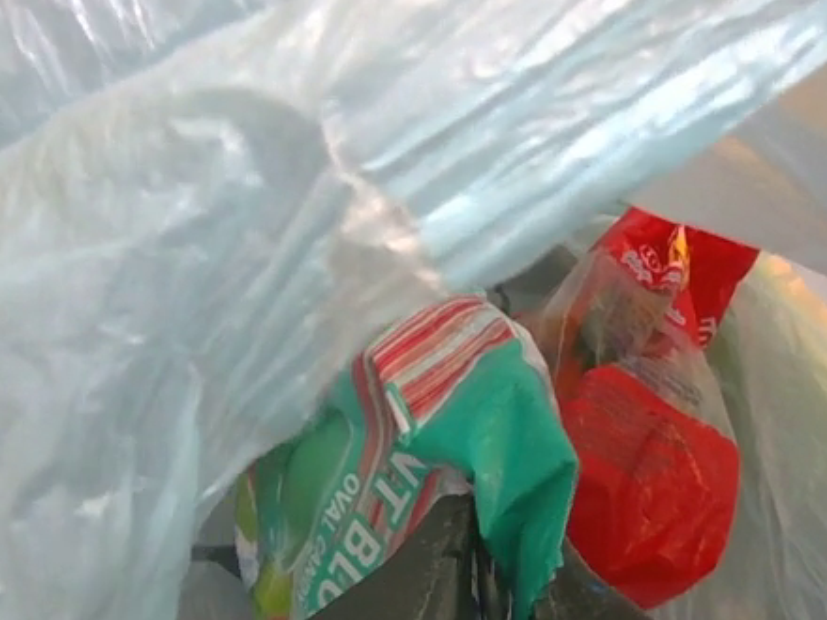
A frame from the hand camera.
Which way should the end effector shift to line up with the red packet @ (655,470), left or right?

Right

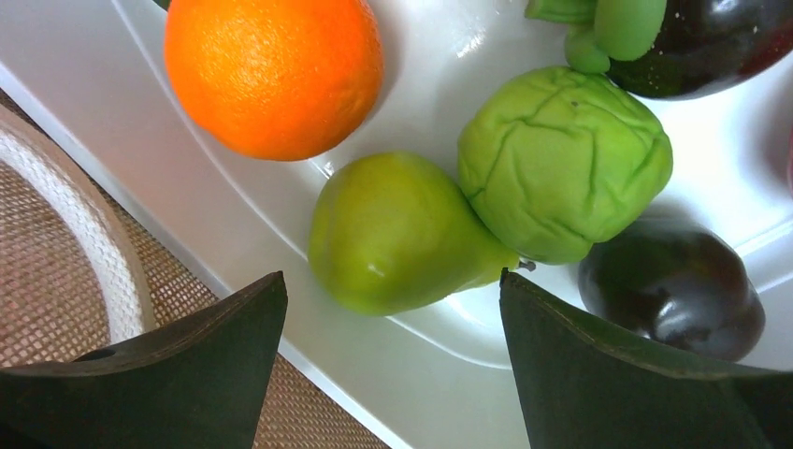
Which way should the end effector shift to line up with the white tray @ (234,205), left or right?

Left

